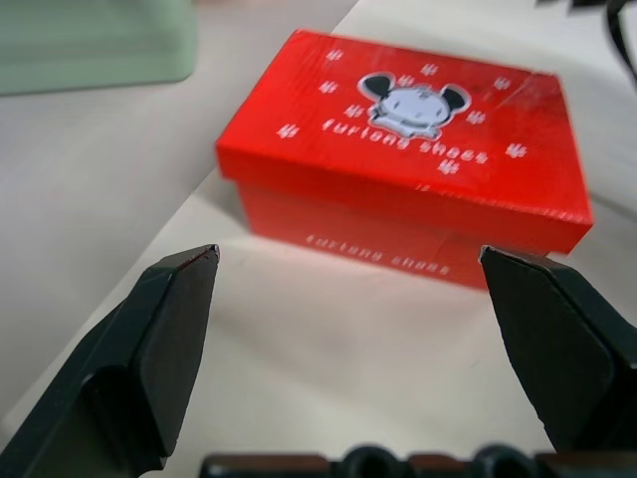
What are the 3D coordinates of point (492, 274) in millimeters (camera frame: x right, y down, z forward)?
(44, 9, 100)

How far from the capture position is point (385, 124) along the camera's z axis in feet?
0.700

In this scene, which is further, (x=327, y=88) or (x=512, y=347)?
(x=327, y=88)

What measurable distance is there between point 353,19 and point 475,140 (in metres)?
0.299

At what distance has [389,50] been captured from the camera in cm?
25.8

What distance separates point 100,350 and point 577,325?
7.9 cm

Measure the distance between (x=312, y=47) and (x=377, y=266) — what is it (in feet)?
0.498

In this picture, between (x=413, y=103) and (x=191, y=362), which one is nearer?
(x=191, y=362)

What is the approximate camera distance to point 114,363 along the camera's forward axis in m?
0.058

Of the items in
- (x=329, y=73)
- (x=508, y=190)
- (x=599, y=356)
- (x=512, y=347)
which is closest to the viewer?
(x=599, y=356)

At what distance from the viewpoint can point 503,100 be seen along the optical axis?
231 mm

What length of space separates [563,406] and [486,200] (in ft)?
0.425

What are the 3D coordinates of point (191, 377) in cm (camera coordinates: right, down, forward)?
(-2.6, 2.8, 8.0)

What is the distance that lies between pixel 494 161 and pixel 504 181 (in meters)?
0.014

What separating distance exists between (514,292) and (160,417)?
76mm

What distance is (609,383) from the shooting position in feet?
0.199

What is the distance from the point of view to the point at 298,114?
0.217 metres

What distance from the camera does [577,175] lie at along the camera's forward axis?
0.643ft

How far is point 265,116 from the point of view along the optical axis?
21.6cm

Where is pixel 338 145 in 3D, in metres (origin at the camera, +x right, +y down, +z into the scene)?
(0.010, -0.049, 0.203)

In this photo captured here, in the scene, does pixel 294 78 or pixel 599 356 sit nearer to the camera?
pixel 599 356

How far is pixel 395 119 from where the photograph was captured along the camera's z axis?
8.52 inches

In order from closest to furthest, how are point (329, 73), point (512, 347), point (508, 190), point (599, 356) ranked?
point (599, 356) → point (512, 347) → point (508, 190) → point (329, 73)
